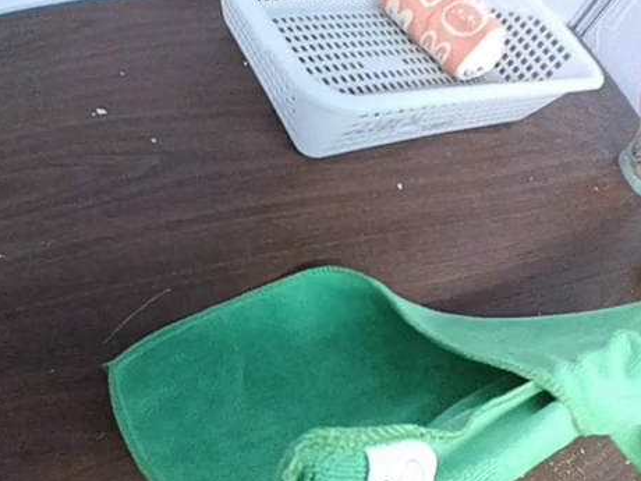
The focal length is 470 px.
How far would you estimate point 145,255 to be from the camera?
296 mm

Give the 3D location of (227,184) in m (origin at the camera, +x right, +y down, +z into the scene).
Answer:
(-0.068, -0.041, 0.339)

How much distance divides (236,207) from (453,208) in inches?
7.20

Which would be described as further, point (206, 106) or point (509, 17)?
point (509, 17)

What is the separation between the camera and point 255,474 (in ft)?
0.79

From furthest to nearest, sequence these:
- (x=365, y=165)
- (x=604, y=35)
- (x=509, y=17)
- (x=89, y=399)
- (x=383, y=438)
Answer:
(x=604, y=35)
(x=509, y=17)
(x=365, y=165)
(x=89, y=399)
(x=383, y=438)

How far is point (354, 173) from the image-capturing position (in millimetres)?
377

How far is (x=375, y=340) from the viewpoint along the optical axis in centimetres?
30.0

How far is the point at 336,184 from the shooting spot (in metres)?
0.37

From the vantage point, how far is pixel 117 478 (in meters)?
0.23

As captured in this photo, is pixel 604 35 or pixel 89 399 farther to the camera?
pixel 604 35

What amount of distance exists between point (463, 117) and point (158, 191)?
263mm

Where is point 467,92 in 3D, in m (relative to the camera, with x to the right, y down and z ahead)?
(0.101, -0.102, 0.303)

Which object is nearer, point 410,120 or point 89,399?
point 89,399

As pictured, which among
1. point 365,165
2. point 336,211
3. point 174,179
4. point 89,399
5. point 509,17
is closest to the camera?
point 89,399

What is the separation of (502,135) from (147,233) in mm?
361

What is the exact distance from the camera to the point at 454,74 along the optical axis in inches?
18.08

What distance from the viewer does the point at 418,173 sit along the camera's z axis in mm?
398

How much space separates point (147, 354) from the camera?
0.853 ft

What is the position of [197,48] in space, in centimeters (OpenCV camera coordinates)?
(-11.2, -18.0, 40.3)

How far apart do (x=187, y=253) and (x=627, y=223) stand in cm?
47.4

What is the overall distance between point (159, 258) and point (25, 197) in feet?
0.37

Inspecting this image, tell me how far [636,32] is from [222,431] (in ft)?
2.82
